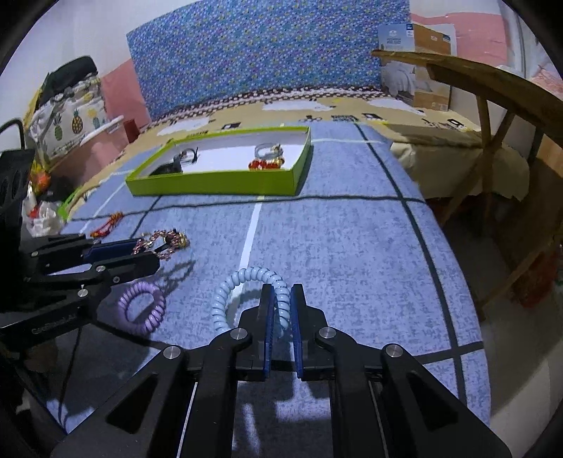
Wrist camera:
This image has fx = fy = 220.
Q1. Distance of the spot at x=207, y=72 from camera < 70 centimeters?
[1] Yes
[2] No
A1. 2

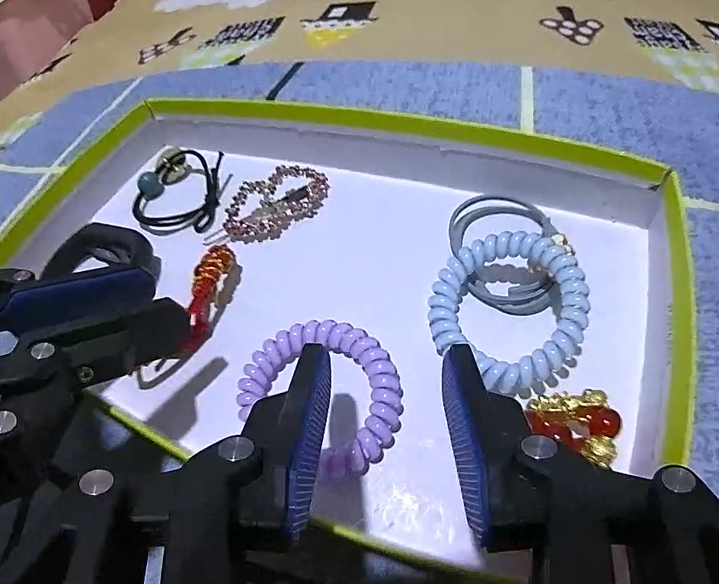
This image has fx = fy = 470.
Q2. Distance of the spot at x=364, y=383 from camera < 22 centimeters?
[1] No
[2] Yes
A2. 2

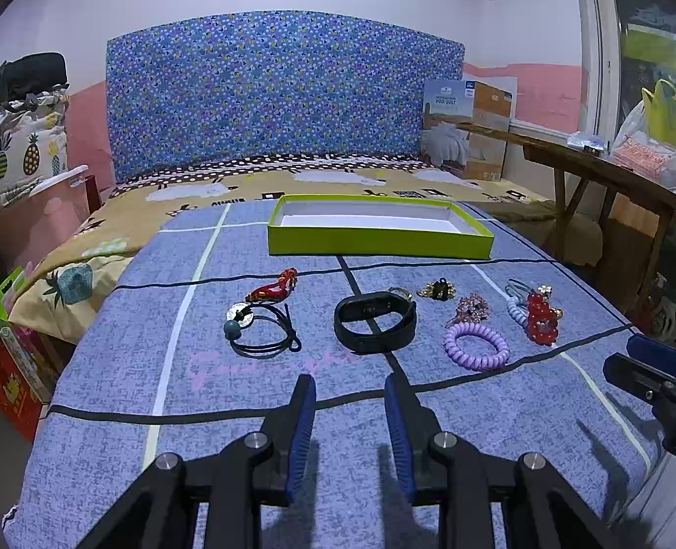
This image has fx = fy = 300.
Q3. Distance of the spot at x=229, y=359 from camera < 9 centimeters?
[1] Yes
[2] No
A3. 2

